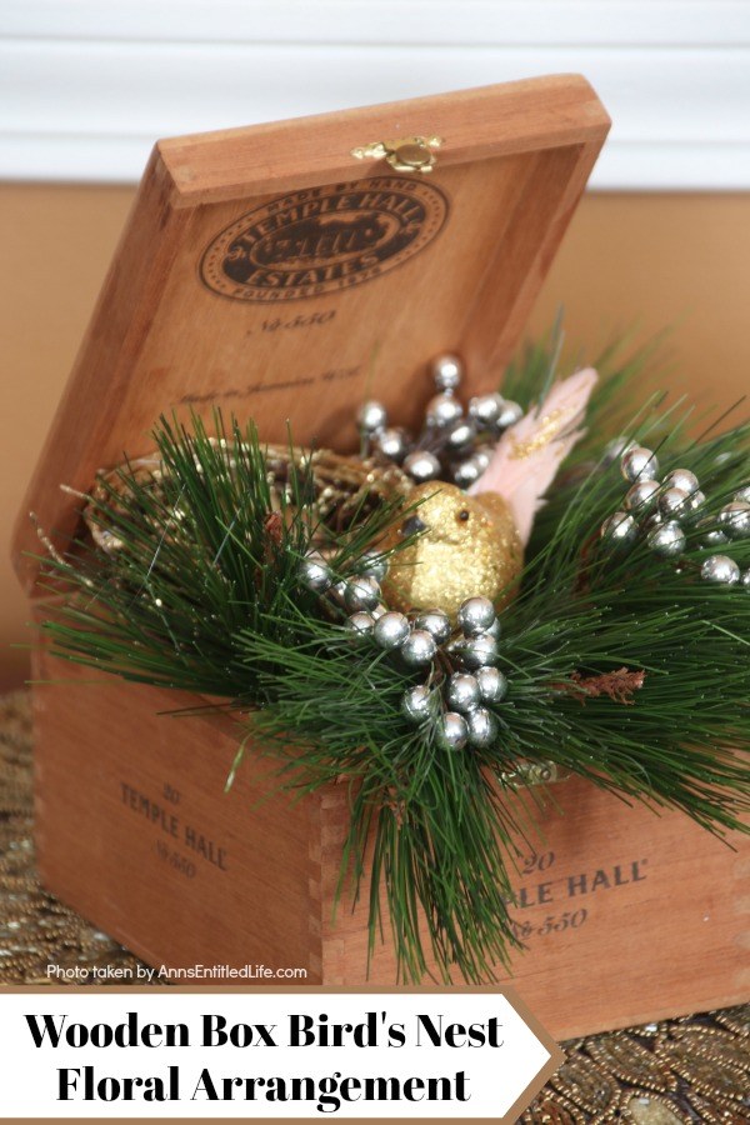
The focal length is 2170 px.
Side to side, the width of the pink feather tail is about 2.2 cm.
Measured end to end, the brass clasp is approximately 2.6 cm.
In the real world, the longest dimension of the silver berry cluster located at [425, 651] is about 7.4 cm.
The camera sees the wooden box lid at a depth of 72.4 cm.
From the viewpoint of this photo, the gold glitter bird located at [485, 513] is 70.0 cm away.
